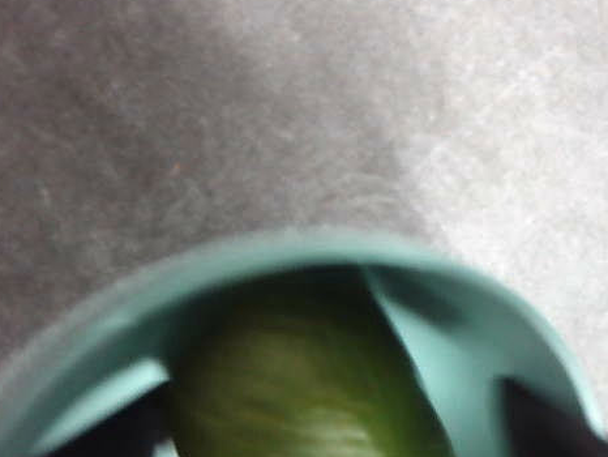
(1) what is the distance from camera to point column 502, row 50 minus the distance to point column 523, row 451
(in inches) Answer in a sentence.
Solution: From the camera, point column 502, row 50 is more distant than point column 523, row 451 by 1.9 inches.
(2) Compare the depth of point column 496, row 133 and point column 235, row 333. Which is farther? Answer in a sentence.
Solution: Of the two, point column 496, row 133 and point column 235, row 333, the farther is point column 496, row 133.
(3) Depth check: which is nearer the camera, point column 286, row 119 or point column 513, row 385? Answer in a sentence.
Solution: Between point column 513, row 385 and point column 286, row 119, the nearer to the camera turns out to be point column 513, row 385.
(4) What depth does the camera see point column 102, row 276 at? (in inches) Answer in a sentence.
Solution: The image puts point column 102, row 276 at a depth of 5.6 inches.
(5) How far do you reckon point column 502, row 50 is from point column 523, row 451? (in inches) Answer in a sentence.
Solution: In the real scene, point column 502, row 50 and point column 523, row 451 are separated by 3.9 inches, point to point.
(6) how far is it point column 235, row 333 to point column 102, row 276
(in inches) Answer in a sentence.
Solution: The 3D distance between point column 235, row 333 and point column 102, row 276 comes to 1.9 inches.
